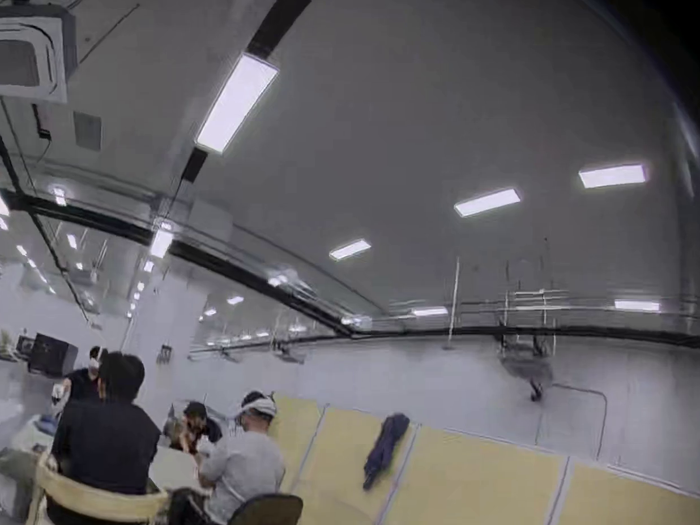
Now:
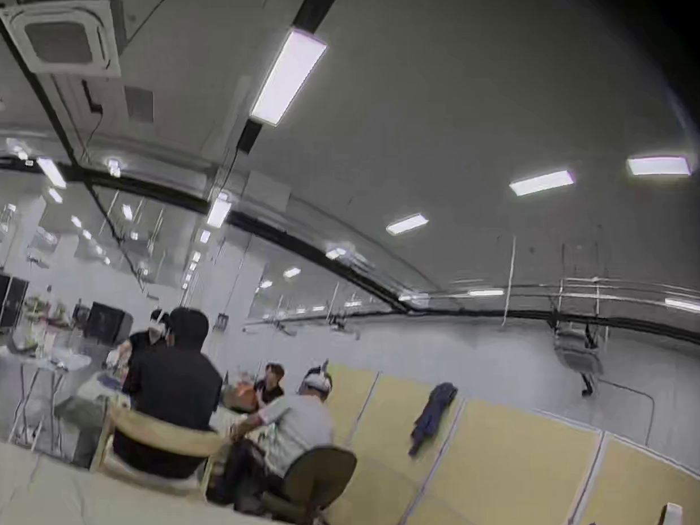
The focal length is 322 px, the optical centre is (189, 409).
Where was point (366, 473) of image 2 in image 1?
[317, 510]
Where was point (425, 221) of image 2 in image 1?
[367, 246]
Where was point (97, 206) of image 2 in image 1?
[40, 235]
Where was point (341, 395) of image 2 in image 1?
[288, 428]
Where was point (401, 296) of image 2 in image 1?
[344, 320]
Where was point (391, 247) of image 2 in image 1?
[333, 273]
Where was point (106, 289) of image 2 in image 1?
[50, 319]
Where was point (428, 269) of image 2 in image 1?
[371, 293]
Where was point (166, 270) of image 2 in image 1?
[110, 300]
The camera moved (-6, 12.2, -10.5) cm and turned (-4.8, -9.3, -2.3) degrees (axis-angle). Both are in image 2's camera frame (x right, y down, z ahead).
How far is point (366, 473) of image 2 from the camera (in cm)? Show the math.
In image 1: (317, 510)
Lens distortion: too large to triangulate
Depth ≈ 221.5 cm
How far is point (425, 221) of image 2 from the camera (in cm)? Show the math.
In image 1: (367, 246)
Lens distortion: too large to triangulate
Depth ≈ 456.4 cm
